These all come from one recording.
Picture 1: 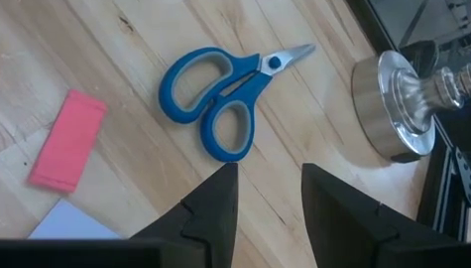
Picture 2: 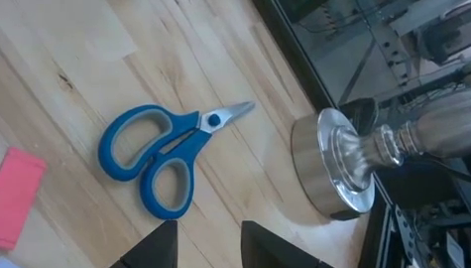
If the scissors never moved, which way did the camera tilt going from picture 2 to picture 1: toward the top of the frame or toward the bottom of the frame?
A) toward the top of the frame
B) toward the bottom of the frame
B
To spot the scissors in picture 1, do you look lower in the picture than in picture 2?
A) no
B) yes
A
